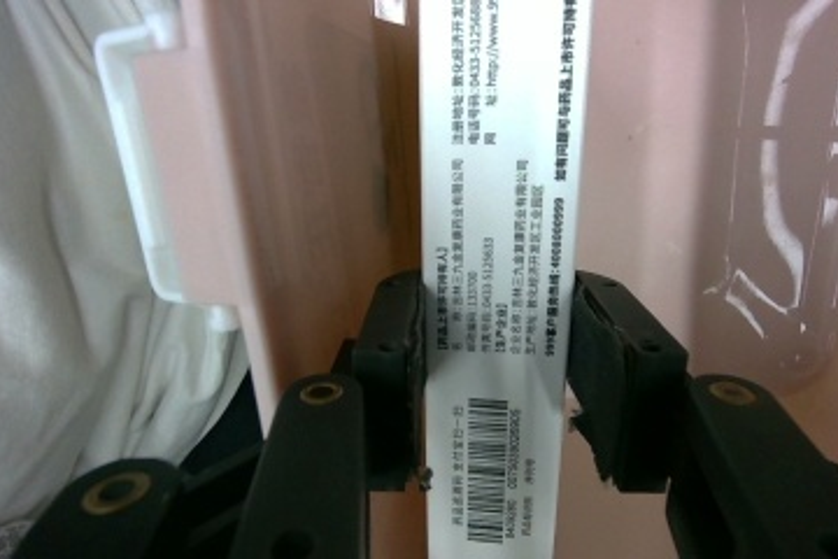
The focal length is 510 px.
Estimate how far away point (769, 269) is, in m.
0.179
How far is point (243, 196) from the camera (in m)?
0.065
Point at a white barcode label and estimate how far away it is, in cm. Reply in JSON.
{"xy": [503, 47], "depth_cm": 7.3}
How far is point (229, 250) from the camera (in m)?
0.065
